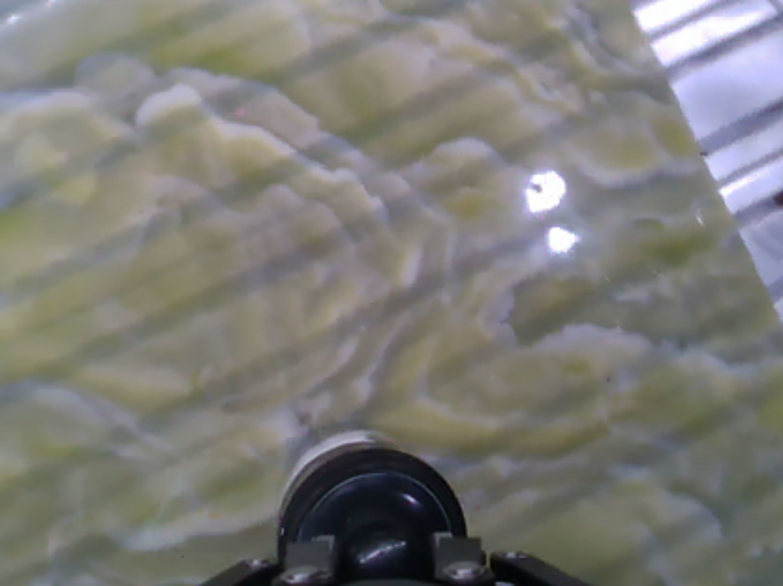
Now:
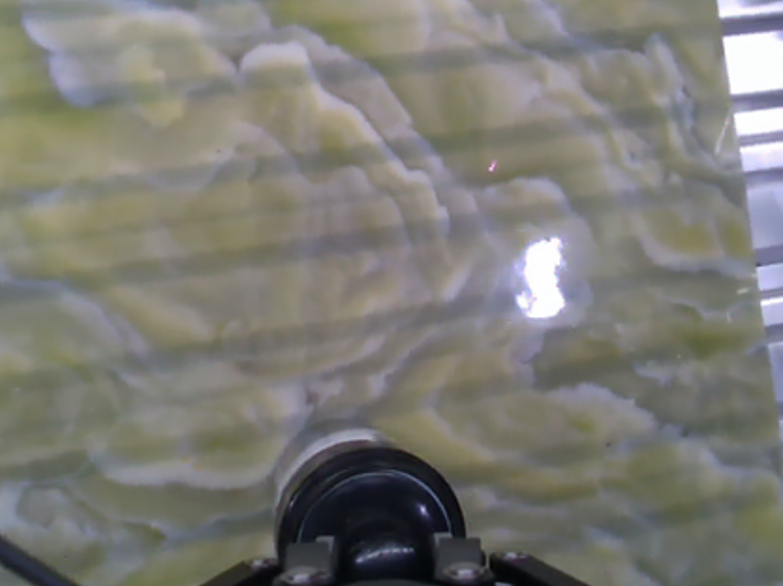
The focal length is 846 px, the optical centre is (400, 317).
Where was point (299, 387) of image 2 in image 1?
[289, 412]
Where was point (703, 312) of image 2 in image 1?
[664, 220]
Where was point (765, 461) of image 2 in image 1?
[771, 349]
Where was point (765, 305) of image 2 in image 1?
[725, 193]
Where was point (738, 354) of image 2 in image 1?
[713, 250]
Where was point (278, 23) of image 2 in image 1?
[160, 71]
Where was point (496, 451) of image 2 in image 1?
[498, 417]
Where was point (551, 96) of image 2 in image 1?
[447, 55]
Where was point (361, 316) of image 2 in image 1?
[327, 326]
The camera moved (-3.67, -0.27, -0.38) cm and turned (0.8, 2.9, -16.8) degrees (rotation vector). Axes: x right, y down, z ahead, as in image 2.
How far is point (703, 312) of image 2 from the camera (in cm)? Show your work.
Same point in image 1: (664, 220)
Lens distortion: small
With the camera's turn undone = (664, 220) rotated by (-0.8, -2.9, 16.8) degrees = (633, 306)
Disparity in x = 633 - 703 = -70 px
Pixels from centre = 633 - 400 = 233 px
Depth = (focal length * move right - pixels from centre * move ahead) / disparity = (846 * (-3.67) - 233 * (-0.38)) / (-70) = (-3104.82 - (-88.54)) / (-70) = -3016.28 / (-70) = 43.1 cm
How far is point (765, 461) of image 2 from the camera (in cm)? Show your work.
Same point in image 1: (771, 349)
Lens distortion: small
With the camera's turn undone = (771, 349) rotated by (-0.8, -2.9, 16.8) degrees = (696, 458)
Disparity in x = 696 - 765 = -69 px
Pixels from centre = 696 - 400 = 296 px
Depth = (focal length * move right - pixels from centre * move ahead) / disparity = (846 * (-3.67) - 296 * (-0.38)) / (-69) = (-3104.82 - (-112.48)) / (-69) = -2992.34 / (-69) = 43.4 cm
